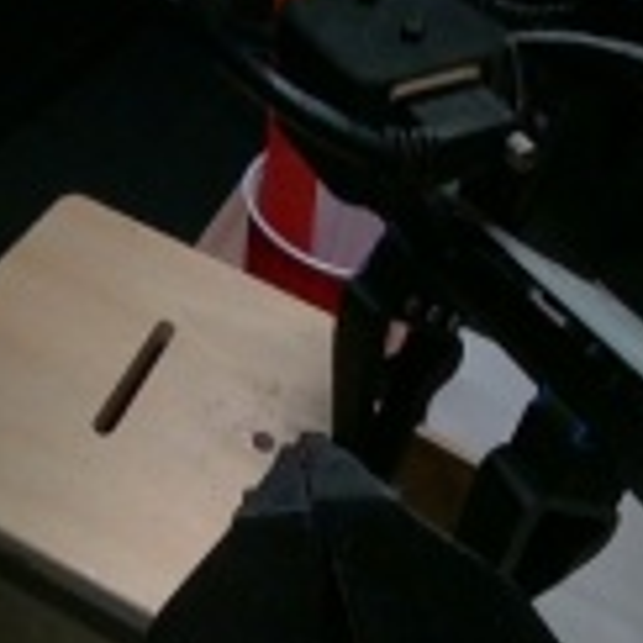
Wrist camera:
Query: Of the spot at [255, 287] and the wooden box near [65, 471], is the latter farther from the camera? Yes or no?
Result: No.
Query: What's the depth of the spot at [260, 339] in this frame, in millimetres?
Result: I'd say 332 mm.
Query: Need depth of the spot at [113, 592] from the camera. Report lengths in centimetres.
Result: It's about 23.9 cm away.
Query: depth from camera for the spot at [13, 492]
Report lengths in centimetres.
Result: About 25.4 cm.
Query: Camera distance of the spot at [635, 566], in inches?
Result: Around 17.3 in.
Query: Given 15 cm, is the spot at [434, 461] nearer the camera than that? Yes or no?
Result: No.
